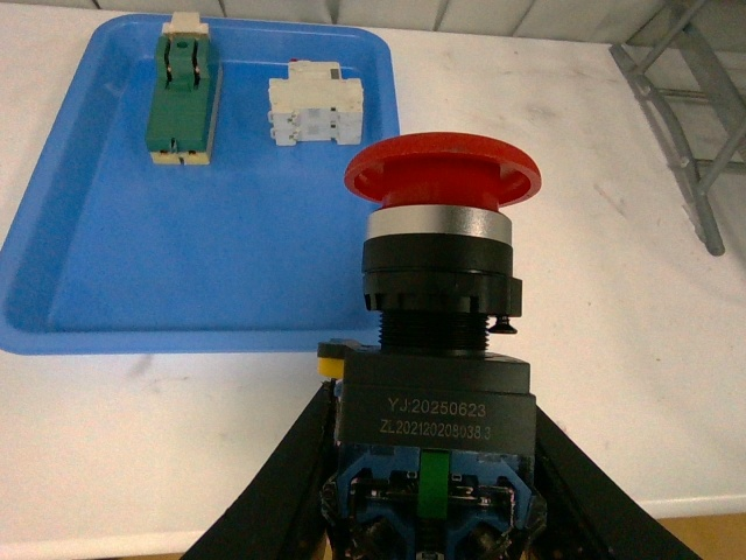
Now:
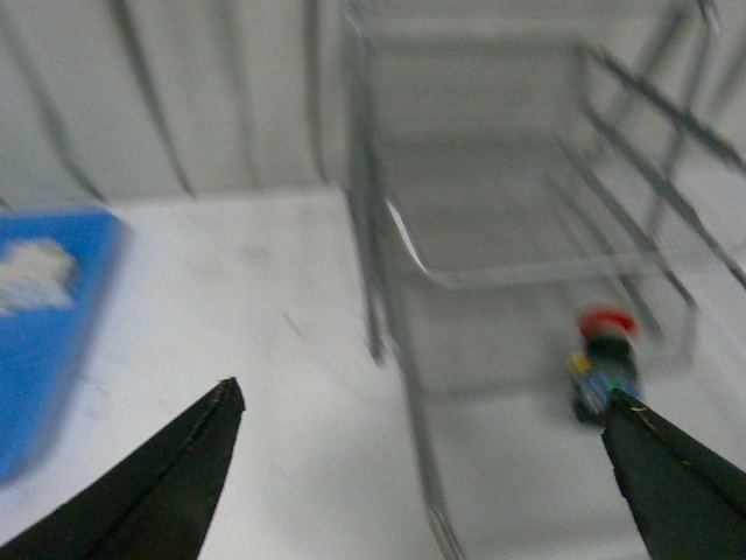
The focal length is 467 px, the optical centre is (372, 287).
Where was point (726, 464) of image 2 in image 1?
on the gripper
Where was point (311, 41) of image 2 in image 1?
out of view
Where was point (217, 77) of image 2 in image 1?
out of view
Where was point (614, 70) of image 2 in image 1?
out of view
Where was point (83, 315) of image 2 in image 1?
[79, 117]
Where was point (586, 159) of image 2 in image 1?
out of view
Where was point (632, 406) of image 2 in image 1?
on the gripper
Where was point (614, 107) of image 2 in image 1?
out of view
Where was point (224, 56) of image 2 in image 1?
out of view
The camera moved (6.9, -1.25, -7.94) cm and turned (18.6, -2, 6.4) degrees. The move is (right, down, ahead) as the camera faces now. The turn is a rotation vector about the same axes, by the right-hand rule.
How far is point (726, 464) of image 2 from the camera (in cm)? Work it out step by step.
Same point in image 1: it moves with the camera, so can't triangulate
Estimated depth ≈ 7.6 cm
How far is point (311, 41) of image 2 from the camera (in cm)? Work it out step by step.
Same point in image 1: out of view, so can't triangulate
Estimated depth ≈ 45.6 cm
